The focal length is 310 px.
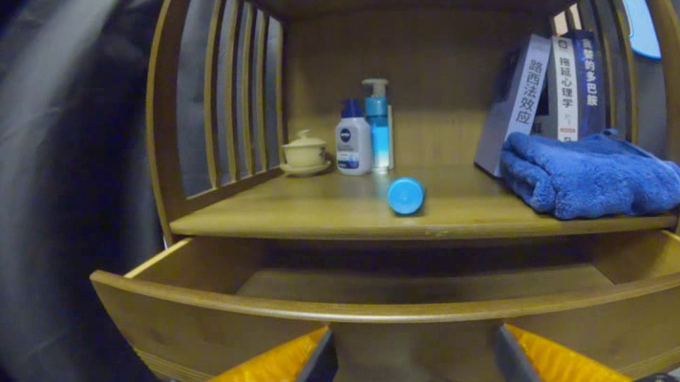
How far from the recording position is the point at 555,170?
0.203 meters

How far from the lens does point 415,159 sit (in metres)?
0.565

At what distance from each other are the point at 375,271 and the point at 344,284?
0.048 m

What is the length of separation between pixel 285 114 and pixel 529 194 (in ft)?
1.588

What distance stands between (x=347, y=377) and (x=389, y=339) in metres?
0.042

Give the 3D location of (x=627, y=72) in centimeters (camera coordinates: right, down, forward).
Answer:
(32.5, -18.2, 22.8)

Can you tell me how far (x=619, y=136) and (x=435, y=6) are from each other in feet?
1.388

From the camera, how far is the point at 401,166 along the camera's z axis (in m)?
0.553

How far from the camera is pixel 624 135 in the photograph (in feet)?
0.864

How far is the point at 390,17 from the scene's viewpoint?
20.22 inches

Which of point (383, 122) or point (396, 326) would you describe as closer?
point (396, 326)

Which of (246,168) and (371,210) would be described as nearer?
(371,210)

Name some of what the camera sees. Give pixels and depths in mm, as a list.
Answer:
- small lidded cup (304, 150): 509 mm
- folded blue towel (592, 174): 185 mm
- shelf (332, 214): 289 mm
- blue tube (406, 195): 254 mm
- drawer (420, 315): 130 mm

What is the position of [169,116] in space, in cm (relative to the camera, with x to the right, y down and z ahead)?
(-18.9, -9.3, 29.2)

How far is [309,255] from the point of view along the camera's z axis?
46.2 centimetres

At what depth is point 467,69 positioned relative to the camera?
502 mm

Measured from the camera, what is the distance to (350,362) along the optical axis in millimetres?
141

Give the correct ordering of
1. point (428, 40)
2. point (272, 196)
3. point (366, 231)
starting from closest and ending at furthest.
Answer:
point (366, 231) < point (272, 196) < point (428, 40)
